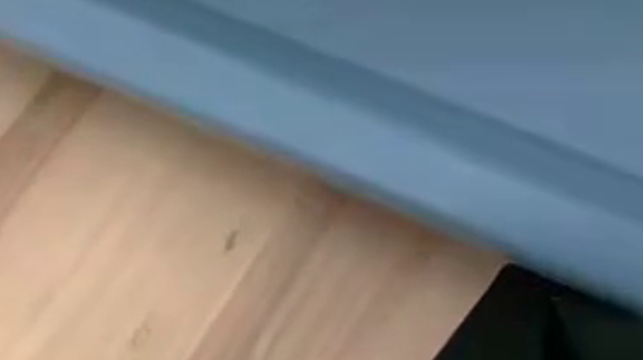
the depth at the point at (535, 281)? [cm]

9.5 cm

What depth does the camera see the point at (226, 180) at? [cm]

12.0 cm

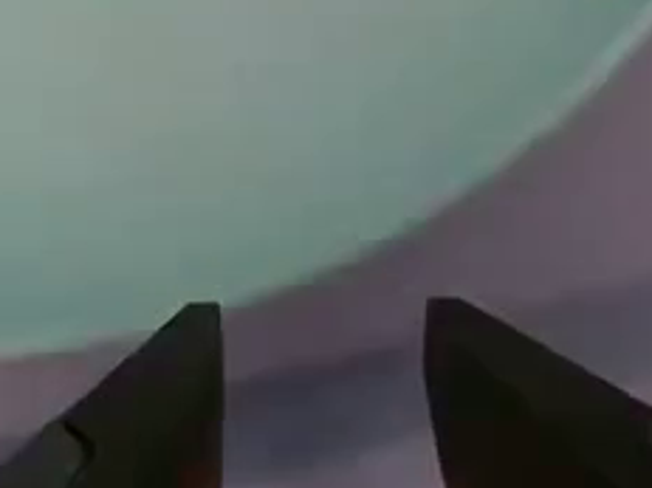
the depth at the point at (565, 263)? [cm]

14.0 cm

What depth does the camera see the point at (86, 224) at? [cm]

13.5 cm

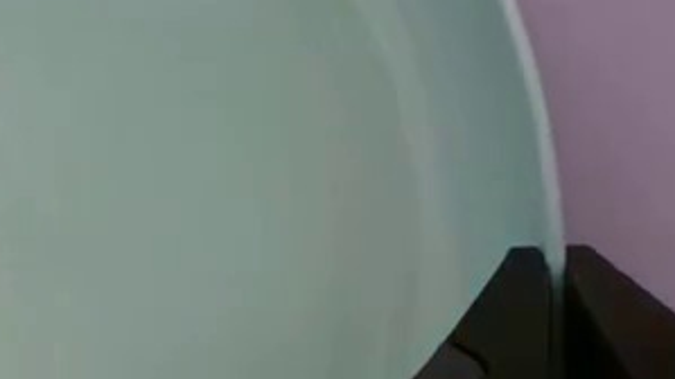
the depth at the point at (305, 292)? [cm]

14.8 cm

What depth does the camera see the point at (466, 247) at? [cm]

13.1 cm

